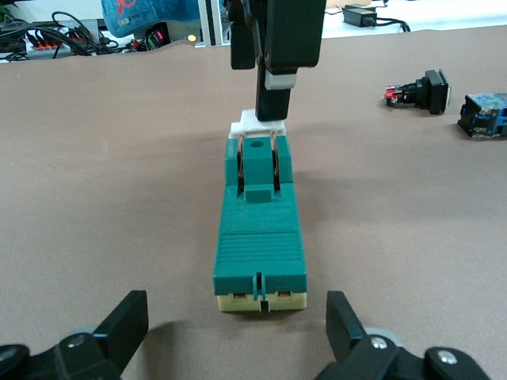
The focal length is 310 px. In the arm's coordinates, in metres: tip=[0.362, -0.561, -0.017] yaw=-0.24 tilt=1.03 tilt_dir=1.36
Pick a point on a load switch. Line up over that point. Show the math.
Load switch: at (261, 229)
Where the gripper would land: (236, 309)
Offset right in the image ≈ 0.015 m
Offset up in the image ≈ 0.021 m
Image right, in the arm's axes = (cos(yaw), sin(yaw)) = (cos(-0.24), sin(-0.24)) = (0.971, -0.238)
Image up, in the arm's axes = (-sin(yaw), cos(yaw)) = (0.238, 0.971)
Move = offset right · image right + offset up · image up = 0.015 · (0.971, -0.238) + 0.021 · (0.238, 0.971) = (0.020, 0.017) m
Goal = tip + move = (0.362, -0.561) + (0.020, 0.017) = (0.382, -0.544) m
Length of the move = √(0.020² + 0.017²) = 0.026 m
Lined up before moving (within 0.02 m)? 0.026 ≥ 0.02, so no
